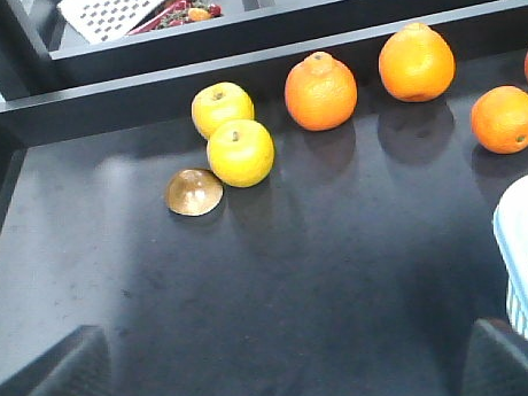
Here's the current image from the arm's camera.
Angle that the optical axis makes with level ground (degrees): 46
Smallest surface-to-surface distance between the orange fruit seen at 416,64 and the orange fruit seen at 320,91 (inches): 1.3
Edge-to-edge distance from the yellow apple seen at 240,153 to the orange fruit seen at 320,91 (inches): 2.1
